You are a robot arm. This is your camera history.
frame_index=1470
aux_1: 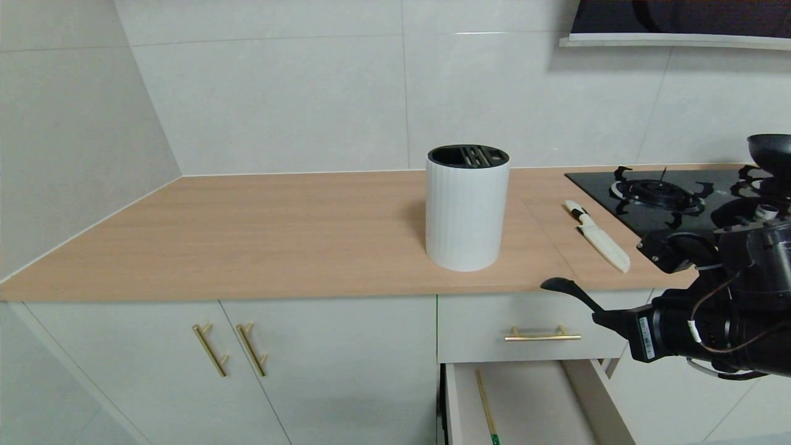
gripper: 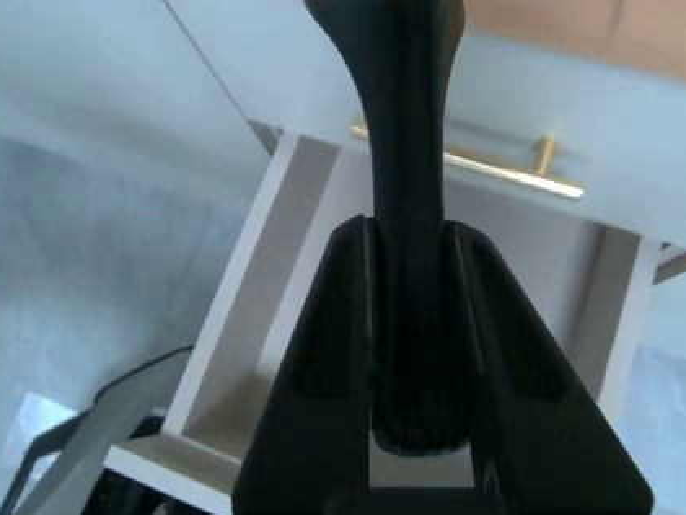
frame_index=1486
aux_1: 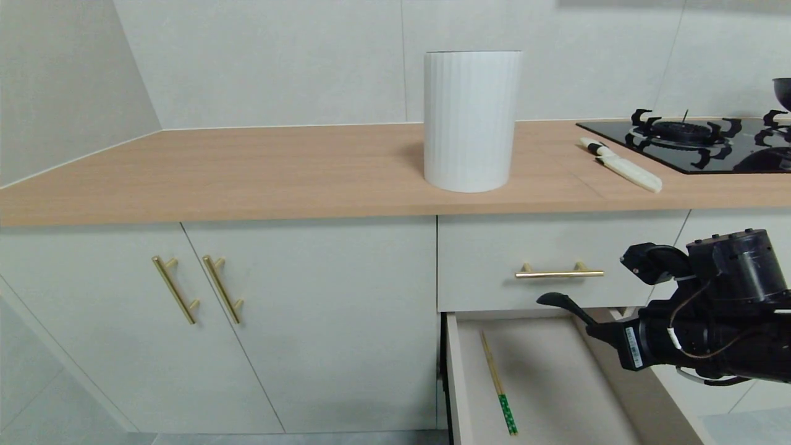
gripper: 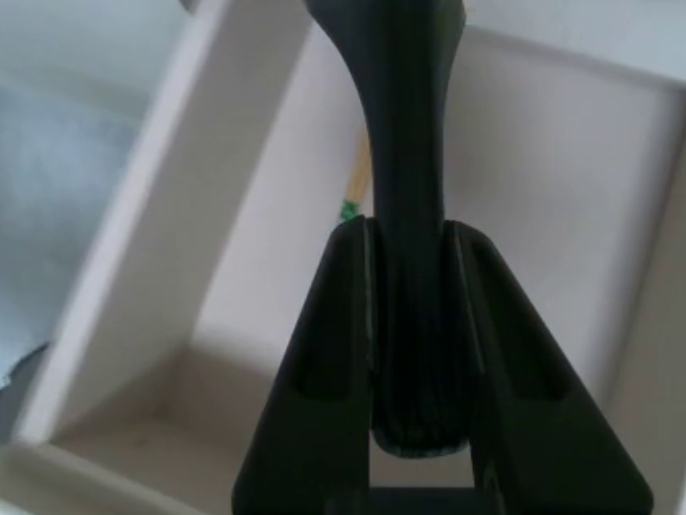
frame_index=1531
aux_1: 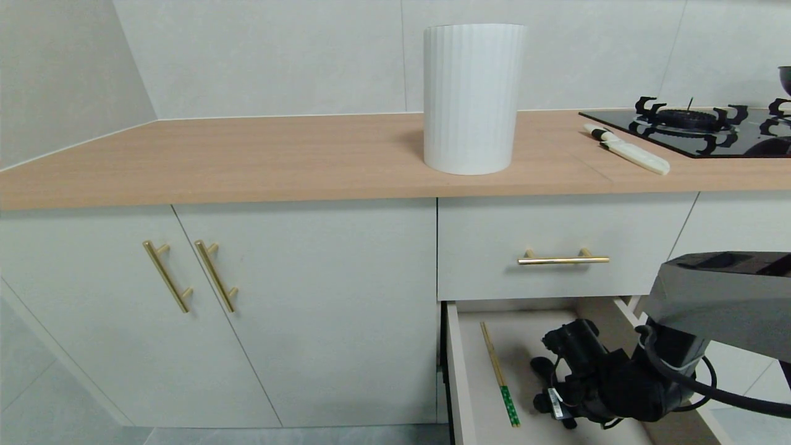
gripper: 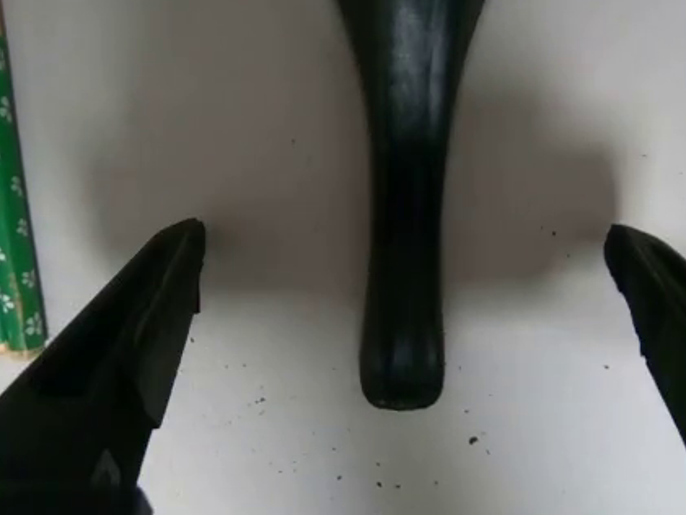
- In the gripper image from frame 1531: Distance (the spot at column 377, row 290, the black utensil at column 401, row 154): 3.4 cm
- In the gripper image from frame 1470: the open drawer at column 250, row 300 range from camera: 52.6 cm
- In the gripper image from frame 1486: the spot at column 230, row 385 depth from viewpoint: 43.6 cm
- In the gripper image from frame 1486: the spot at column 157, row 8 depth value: 36.7 cm
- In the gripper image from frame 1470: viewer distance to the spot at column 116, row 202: 110.1 cm
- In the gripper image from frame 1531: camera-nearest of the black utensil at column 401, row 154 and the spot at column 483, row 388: the black utensil at column 401, row 154
